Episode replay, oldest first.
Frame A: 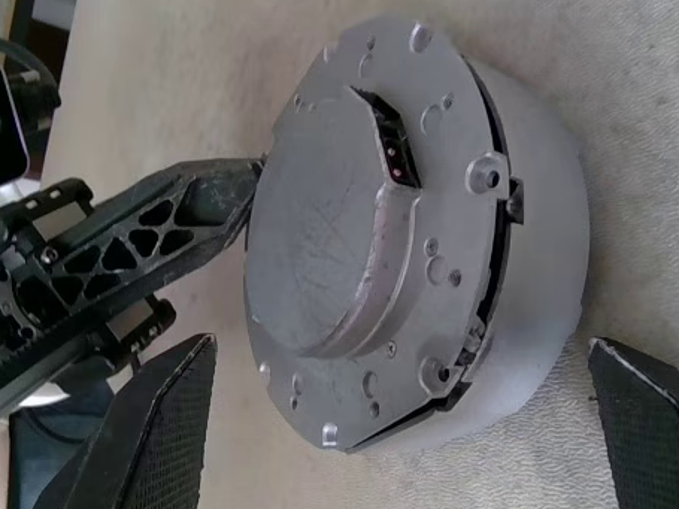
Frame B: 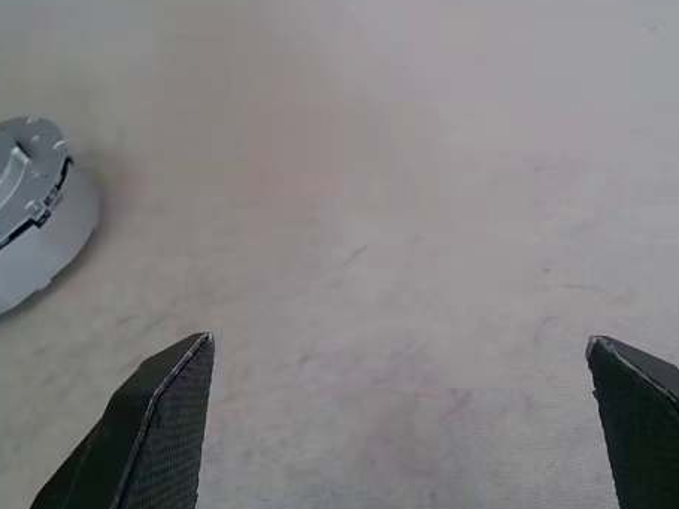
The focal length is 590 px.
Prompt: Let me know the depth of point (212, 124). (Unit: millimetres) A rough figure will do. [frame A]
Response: approximately 264 millimeters

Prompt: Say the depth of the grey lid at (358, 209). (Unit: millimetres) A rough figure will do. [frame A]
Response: approximately 108 millimeters

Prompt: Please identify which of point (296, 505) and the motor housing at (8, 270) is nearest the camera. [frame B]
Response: point (296, 505)

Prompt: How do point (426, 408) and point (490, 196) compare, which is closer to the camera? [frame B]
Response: point (426, 408)

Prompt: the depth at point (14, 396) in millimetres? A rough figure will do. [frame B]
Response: approximately 210 millimeters

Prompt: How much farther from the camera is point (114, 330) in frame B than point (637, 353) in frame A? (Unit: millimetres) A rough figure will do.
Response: 128 millimeters

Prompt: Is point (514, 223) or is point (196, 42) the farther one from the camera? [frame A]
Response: point (196, 42)

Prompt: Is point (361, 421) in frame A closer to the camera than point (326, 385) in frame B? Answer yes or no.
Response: yes

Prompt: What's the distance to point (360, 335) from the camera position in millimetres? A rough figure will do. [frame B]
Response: approximately 185 millimeters

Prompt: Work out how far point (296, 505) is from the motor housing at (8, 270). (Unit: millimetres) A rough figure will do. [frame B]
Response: approximately 148 millimeters

